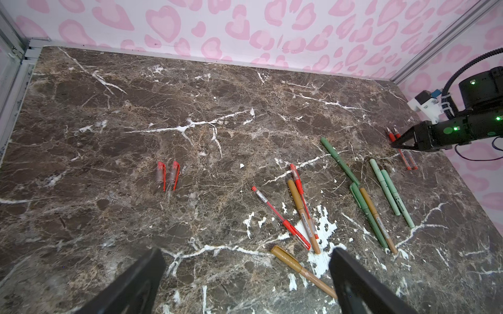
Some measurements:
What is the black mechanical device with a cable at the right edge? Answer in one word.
Gripper

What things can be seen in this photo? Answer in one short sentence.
Red, green and tan sticks lie on a dark marbled surface, with a pink heart-patterned covering behind it and a black robot gripper at the right.

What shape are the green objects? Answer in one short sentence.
They are long, thin and straight, like sticks.

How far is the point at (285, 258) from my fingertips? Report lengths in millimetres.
Approx. 248 millimeters

